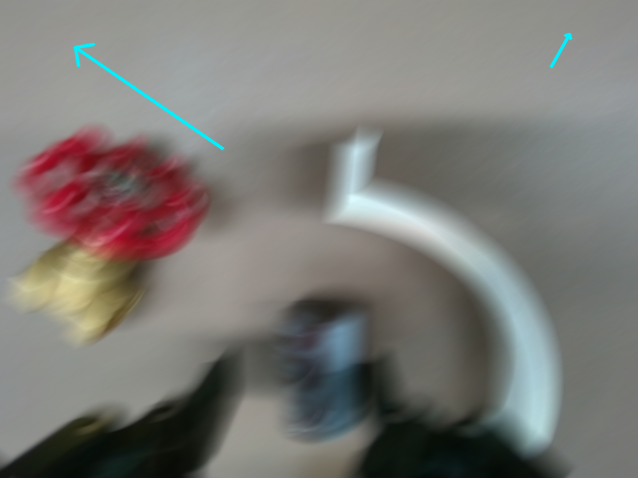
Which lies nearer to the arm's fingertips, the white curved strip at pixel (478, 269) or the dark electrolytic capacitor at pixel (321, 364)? My pick is the dark electrolytic capacitor.
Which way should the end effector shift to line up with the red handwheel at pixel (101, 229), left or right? Left, as far as I can tell.
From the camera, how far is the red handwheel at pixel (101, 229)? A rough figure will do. About 11 cm.
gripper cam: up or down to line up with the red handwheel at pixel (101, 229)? Camera frame says up.
